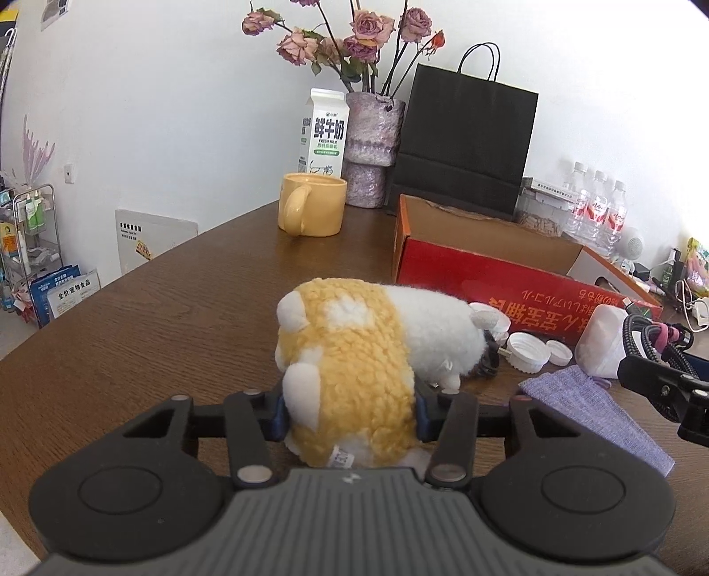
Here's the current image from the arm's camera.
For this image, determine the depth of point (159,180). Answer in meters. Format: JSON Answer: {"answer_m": 0.884}
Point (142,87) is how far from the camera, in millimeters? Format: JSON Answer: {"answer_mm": 754}
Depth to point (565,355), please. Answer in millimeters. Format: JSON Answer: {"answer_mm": 259}
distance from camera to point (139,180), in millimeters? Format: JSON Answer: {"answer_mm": 900}
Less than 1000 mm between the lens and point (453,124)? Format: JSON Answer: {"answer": true}
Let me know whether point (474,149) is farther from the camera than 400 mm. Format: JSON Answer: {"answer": true}
